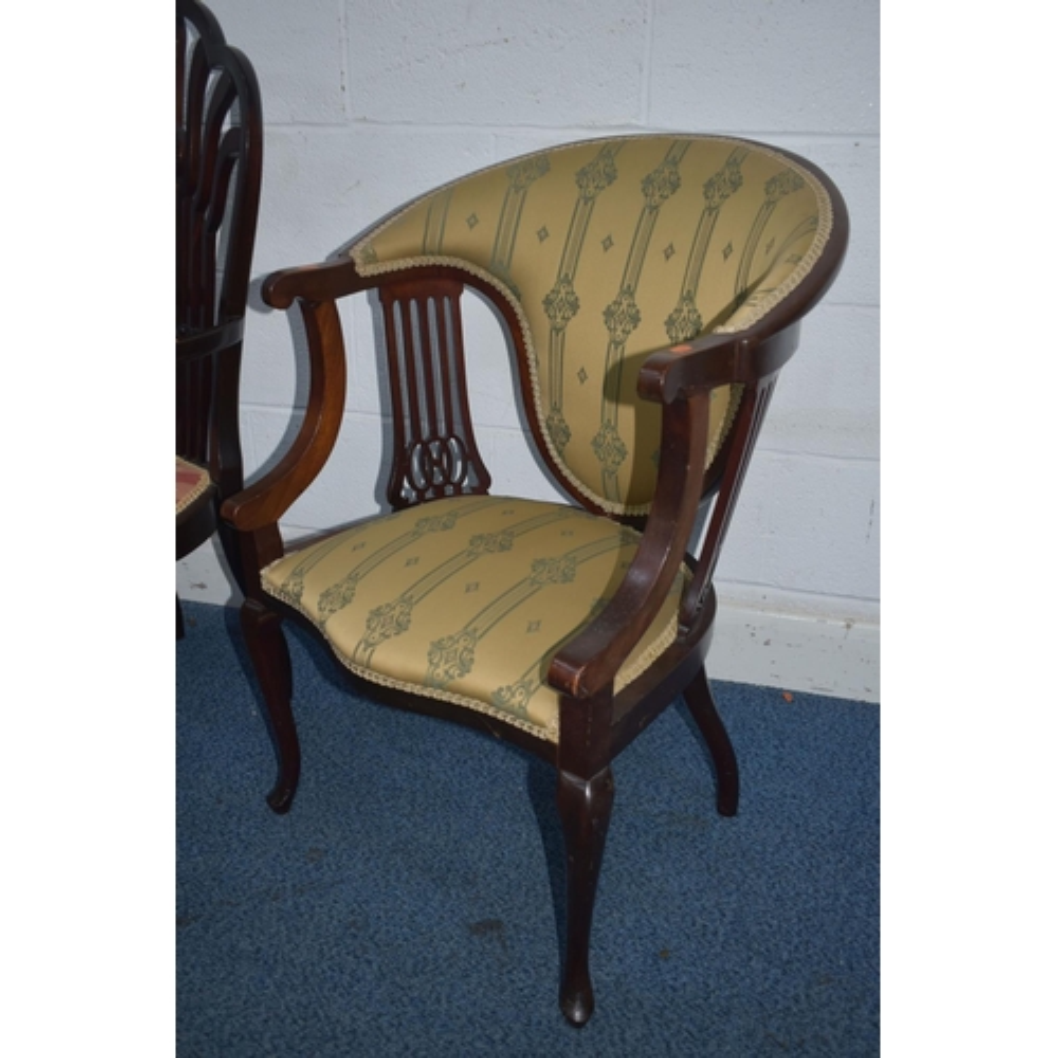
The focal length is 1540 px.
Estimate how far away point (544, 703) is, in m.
1.519
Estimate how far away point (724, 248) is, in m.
1.684
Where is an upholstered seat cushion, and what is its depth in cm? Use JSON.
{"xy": [466, 597], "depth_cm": 164.3}
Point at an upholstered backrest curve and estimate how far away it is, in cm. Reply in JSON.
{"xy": [616, 276], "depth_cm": 175.8}
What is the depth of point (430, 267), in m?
1.851
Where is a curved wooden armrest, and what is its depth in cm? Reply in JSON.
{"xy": [671, 491], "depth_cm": 147.8}
